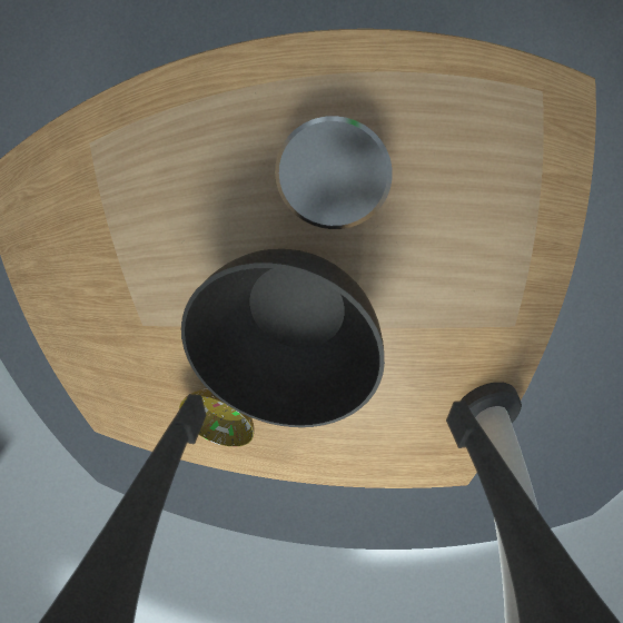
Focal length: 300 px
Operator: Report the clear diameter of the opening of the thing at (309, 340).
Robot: approximately 6 in
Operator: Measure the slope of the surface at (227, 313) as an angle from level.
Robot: approximately 57°
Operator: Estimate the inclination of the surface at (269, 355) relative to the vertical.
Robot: approximately 38°
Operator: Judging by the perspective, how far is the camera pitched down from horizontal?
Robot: approximately 57°
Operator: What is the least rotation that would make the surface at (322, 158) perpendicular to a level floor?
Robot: approximately 90°
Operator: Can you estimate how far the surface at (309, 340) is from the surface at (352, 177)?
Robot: approximately 7 in
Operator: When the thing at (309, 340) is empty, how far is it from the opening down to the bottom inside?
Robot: approximately 3 in
